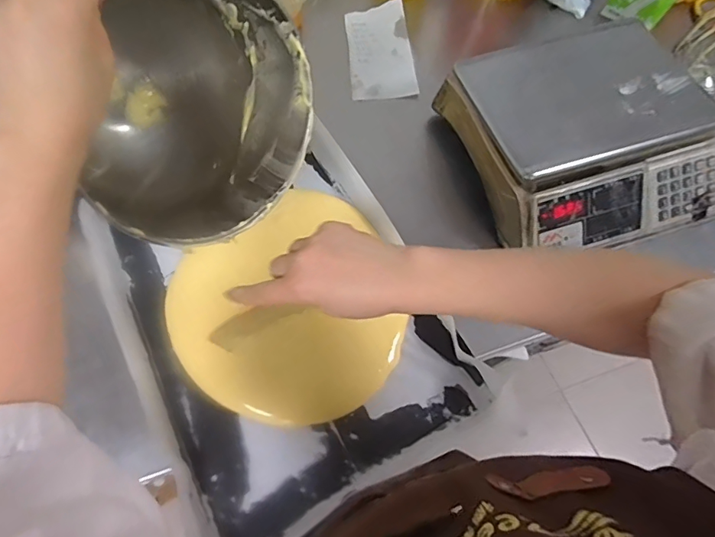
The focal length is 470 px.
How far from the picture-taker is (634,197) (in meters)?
0.73

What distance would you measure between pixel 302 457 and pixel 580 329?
0.38m

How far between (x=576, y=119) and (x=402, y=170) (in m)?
0.28

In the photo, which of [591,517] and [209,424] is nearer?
[591,517]

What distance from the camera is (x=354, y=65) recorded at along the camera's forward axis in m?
0.88

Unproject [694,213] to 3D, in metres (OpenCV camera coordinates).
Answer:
(0.491, -0.090, 0.782)

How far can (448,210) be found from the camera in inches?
35.20

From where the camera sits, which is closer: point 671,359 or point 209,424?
point 671,359

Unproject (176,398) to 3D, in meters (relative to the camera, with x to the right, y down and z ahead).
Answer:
(-0.247, 0.171, 0.626)

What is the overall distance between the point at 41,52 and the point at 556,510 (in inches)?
14.92

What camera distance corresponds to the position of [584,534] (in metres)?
0.27

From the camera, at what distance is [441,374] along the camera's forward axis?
0.68 m

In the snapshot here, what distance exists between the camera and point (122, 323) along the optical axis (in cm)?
62.0

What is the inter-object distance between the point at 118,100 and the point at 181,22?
12.3 cm

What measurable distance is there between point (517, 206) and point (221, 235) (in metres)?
0.45

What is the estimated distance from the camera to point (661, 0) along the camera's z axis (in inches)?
35.99

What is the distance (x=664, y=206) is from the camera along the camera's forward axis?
76.2 centimetres

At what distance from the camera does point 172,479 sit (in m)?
0.56

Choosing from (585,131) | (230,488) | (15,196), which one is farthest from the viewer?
(585,131)

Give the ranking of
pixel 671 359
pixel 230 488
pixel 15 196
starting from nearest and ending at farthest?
pixel 15 196 < pixel 671 359 < pixel 230 488

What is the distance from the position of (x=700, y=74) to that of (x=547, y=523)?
918 mm

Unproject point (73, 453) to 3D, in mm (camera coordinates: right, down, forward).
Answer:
(-155, 99, 248)

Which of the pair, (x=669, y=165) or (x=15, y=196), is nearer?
(x=15, y=196)
